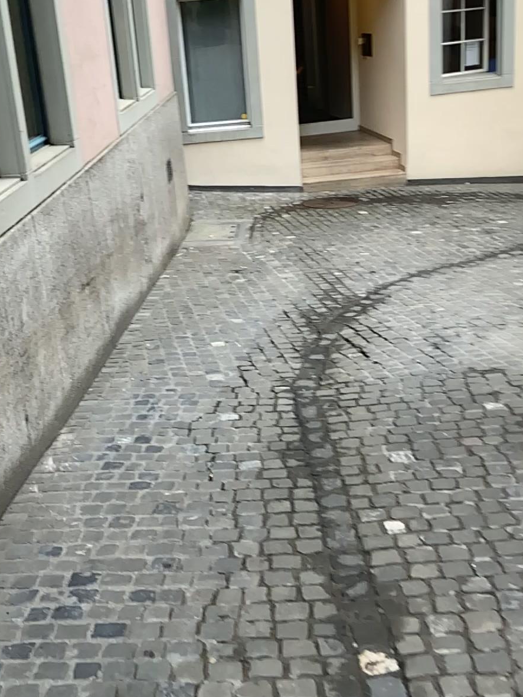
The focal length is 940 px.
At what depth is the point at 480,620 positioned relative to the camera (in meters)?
2.79

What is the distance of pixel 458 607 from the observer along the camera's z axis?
9.40 ft

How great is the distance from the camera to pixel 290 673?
8.55 ft

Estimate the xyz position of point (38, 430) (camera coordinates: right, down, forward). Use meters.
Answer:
(-1.01, 0.37, 4.24)

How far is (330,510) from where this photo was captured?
11.8 ft

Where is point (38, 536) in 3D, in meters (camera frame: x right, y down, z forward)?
(-0.82, 0.69, 3.47)

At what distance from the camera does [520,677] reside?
8.23ft

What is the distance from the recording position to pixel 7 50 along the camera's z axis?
4.25 meters

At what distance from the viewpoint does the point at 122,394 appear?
4954 mm

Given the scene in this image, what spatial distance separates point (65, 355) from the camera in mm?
4767

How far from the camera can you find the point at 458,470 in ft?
12.6

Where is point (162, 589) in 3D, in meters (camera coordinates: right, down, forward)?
(-0.32, 0.78, 3.07)
